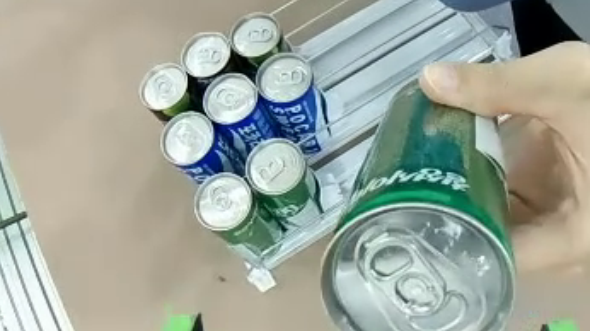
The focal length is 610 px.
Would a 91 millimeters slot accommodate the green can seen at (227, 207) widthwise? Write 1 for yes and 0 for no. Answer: 1
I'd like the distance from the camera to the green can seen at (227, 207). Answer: ~511 millimeters
